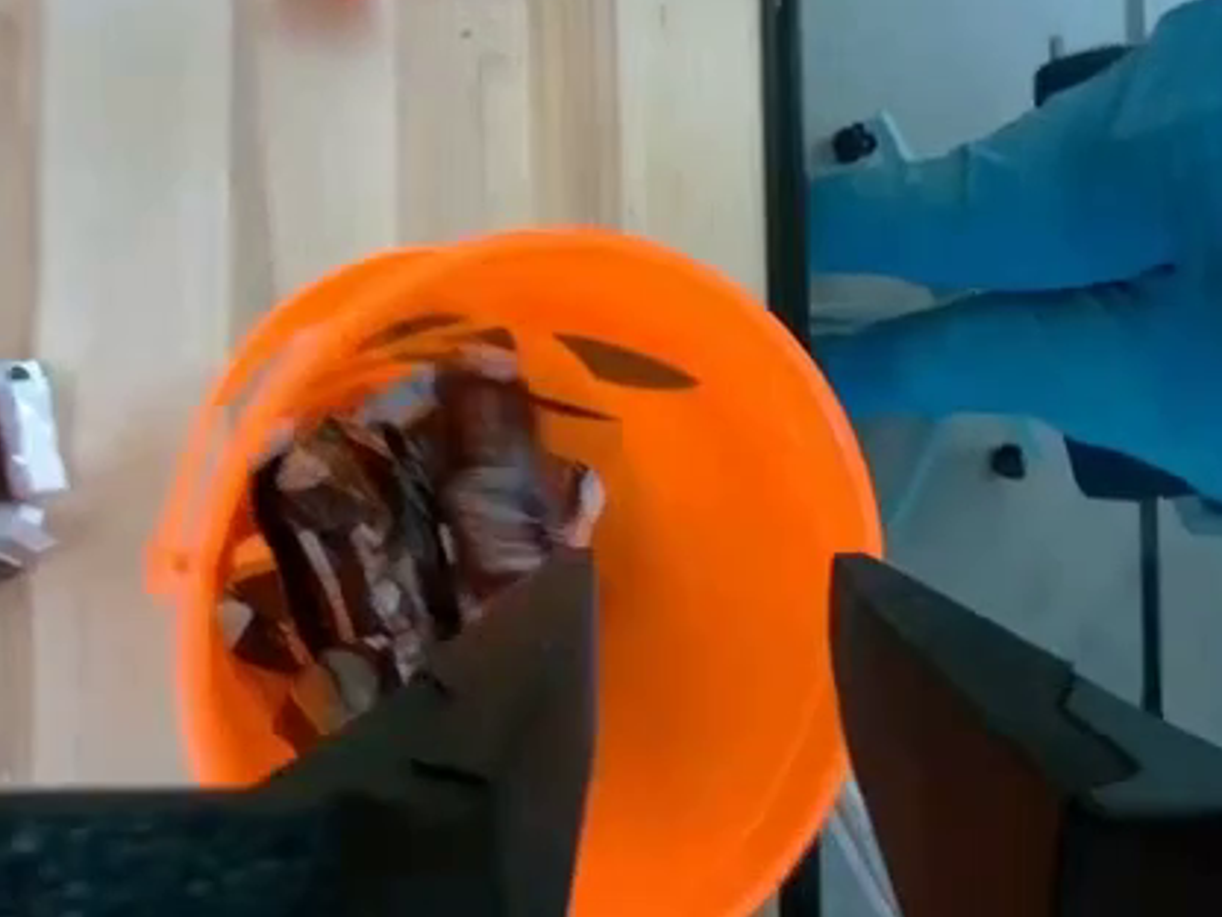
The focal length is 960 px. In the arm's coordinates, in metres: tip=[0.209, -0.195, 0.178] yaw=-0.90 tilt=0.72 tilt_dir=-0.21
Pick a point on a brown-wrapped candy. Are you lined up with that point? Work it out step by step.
Brown-wrapped candy: at (389, 521)
Where the gripper would land if it went straight down: (357, 550)
Offset right in the image ≈ 0.009 m
Offset up in the image ≈ 0.006 m
Image right, in the arm's axes = (cos(yaw), sin(yaw)) = (cos(-0.90), sin(-0.90)) = (0.622, -0.783)
Image up, in the arm's axes = (-sin(yaw), cos(yaw)) = (0.783, 0.622)
Move = offset right × image right + offset up × image up = 0.009 × (0.622, -0.783) + 0.006 × (0.783, 0.622) = (0.010, -0.003) m
Goal = tip + move = (0.209, -0.195) + (0.010, -0.003) = (0.219, -0.198) m
Length of the move = √(0.010² + (-0.003)²) = 0.010 m
Lined up (within 0.02 m)? 0.010 < 0.02, so yes
